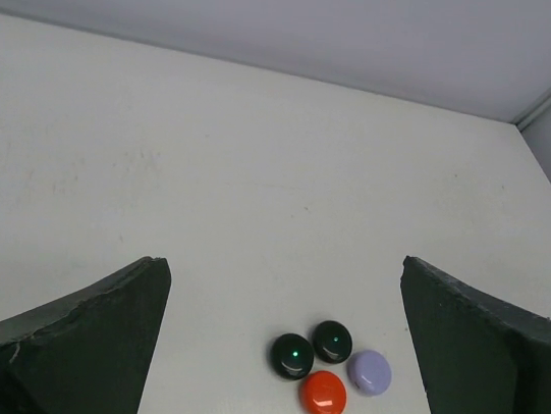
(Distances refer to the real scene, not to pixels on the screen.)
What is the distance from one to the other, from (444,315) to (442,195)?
63.8cm

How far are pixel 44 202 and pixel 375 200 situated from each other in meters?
0.449

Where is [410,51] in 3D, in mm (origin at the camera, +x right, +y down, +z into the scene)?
(255, -292, 748)

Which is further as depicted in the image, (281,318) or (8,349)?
(281,318)

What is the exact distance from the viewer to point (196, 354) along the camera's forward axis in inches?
15.96

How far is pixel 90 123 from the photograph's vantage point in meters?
0.518

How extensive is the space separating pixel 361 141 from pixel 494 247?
0.946 ft

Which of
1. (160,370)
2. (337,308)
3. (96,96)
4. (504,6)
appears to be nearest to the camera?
(160,370)

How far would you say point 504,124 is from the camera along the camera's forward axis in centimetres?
91.6

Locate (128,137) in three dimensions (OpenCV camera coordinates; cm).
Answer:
(-19.2, -9.1, 52.7)

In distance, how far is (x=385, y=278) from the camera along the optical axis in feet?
1.785

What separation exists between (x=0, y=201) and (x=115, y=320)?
1.328ft

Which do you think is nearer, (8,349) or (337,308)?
(8,349)

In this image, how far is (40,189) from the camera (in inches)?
17.58

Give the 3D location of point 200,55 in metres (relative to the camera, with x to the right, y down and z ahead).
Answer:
(-0.131, -0.264, 0.702)

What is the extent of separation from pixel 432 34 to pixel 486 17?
9.6 centimetres

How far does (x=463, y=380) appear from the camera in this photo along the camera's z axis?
0.303ft

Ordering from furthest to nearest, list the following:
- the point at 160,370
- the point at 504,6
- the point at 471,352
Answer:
the point at 504,6 → the point at 160,370 → the point at 471,352

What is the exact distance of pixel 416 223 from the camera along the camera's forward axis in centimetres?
62.6

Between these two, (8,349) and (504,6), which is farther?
(504,6)

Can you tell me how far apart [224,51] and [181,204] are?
33.4 cm

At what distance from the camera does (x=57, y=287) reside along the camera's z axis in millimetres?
396

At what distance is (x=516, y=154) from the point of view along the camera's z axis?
0.861m
